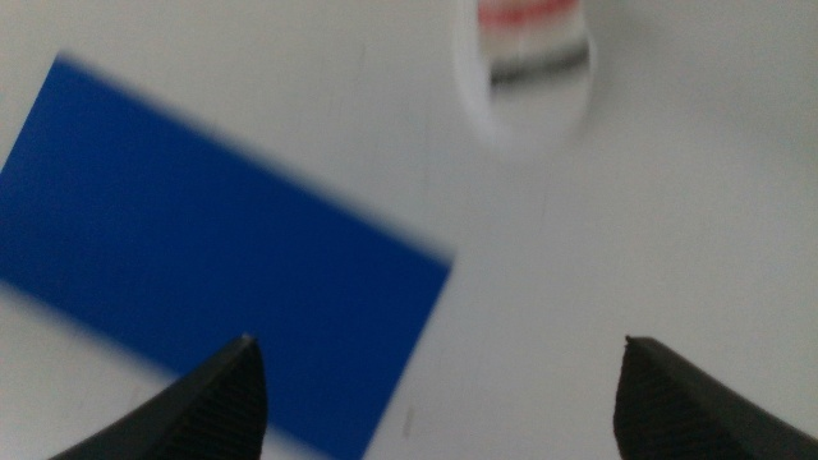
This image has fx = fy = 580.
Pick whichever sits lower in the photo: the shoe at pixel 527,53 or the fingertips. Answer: The fingertips.
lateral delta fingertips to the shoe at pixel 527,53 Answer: 0.038 m to the right.
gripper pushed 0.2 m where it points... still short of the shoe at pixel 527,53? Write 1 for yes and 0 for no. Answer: 0
